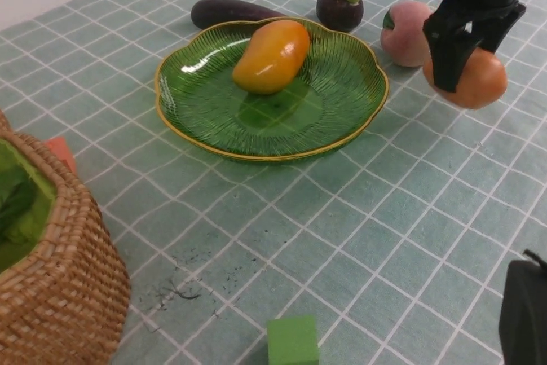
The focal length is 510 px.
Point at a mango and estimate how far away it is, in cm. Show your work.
Pixel: (267, 67)
Endpoints: (248, 43), (298, 71)
Apparent size = √((298 - 248)² + (71 - 43)²) = 57 px
True size ≈ 6.3 cm
Depth = focal length · true size / apparent size = 510 · 6.3 / 57 = 56.4 cm
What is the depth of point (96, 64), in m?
0.58
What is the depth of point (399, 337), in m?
0.37
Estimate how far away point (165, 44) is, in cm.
61.6
